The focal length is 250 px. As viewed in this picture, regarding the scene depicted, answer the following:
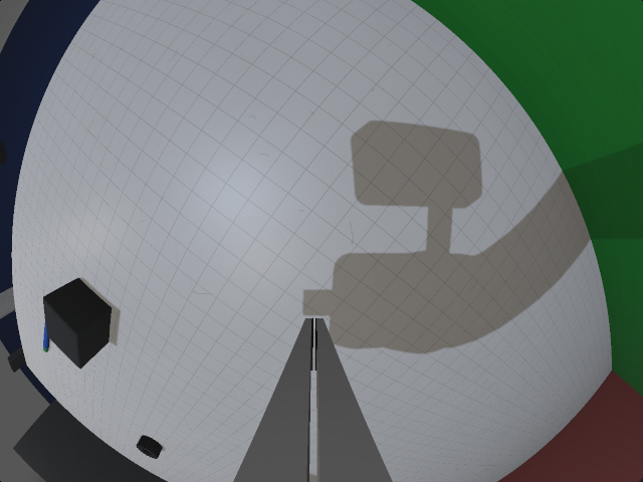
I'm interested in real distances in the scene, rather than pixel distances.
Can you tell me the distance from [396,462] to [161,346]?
0.981 ft

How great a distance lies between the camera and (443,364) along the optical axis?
173 millimetres

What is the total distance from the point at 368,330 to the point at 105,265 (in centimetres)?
20.8

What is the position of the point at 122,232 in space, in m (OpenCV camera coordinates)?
(-0.144, -0.006, 0.140)

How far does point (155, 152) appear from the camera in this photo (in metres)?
0.129

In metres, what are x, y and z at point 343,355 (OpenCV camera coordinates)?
(0.015, 0.083, 0.166)

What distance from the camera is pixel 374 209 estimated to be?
142 millimetres

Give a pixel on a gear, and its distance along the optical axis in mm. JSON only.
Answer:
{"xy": [149, 446], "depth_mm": 190}

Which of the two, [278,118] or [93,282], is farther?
[93,282]

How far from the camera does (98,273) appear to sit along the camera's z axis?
0.483 ft

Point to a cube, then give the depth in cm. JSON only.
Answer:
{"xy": [77, 321], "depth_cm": 11.7}

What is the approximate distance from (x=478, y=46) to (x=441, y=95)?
54 millimetres

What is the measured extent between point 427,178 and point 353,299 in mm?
89

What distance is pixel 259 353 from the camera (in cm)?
16.4

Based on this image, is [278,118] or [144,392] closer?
[278,118]

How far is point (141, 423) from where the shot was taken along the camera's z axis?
195mm

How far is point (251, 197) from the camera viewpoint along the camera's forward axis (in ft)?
0.453

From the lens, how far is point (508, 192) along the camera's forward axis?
0.460 feet

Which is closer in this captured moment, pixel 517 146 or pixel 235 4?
pixel 235 4
